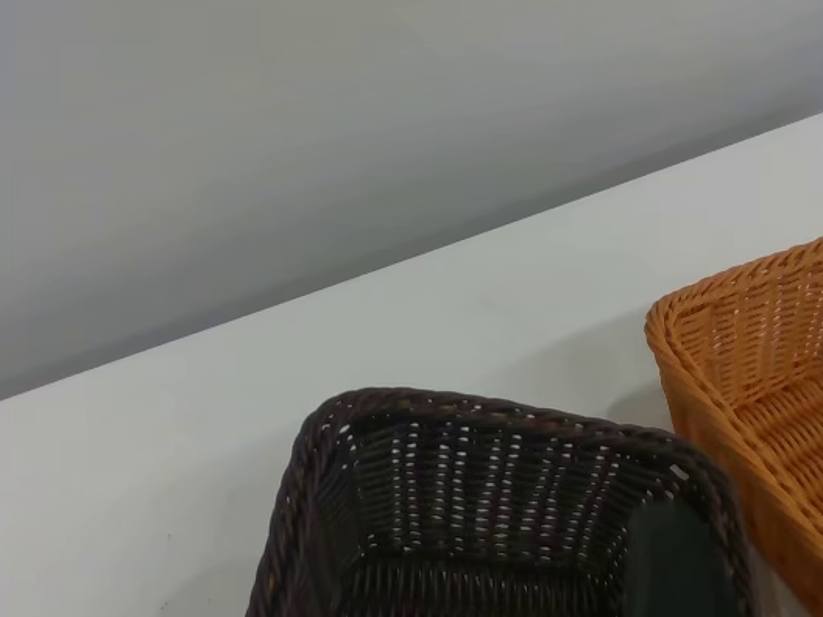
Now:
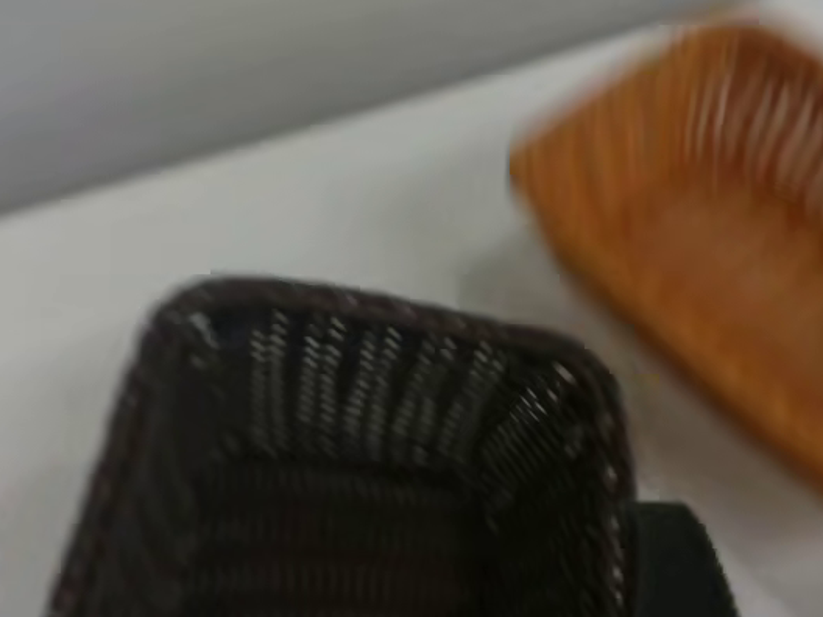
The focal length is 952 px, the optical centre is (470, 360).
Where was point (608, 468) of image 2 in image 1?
[727, 565]
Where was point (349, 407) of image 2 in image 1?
[479, 508]
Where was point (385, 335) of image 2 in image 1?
[511, 441]
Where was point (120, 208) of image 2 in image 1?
[273, 331]
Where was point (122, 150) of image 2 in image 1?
[272, 278]
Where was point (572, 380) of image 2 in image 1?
[689, 480]
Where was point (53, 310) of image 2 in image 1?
[217, 425]
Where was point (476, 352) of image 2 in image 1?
[595, 455]
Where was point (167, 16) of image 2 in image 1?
[312, 162]
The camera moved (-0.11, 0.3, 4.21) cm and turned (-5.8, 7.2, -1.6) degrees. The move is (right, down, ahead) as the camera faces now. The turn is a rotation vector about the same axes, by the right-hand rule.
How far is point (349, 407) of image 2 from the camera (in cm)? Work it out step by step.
In image 1: (479, 508)
Lens distortion: small
Corrected for the turn = (479, 508) rotated by (5.8, -7.2, 1.6) degrees = (357, 410)
Parallax in x = 357 − 349 = 8 px, too small to triangulate
Depth ≈ 48.9 cm
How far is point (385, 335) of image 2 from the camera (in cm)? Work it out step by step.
In image 1: (511, 441)
Lens distortion: small
Corrected for the turn = (511, 441) rotated by (5.8, -7.2, 1.6) degrees = (390, 344)
Parallax in y = 344 − 335 = 9 px, too small to triangulate
Depth ≈ 44.7 cm
